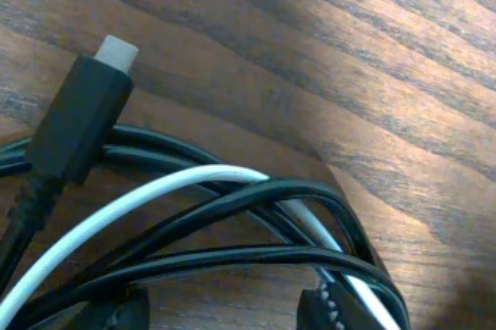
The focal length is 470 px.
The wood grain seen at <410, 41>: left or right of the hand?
It's right for the wood grain seen at <410, 41>.
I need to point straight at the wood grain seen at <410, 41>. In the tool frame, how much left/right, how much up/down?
Go 52mm right and 41mm up.
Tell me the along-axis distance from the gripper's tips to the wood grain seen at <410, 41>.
58mm ahead.
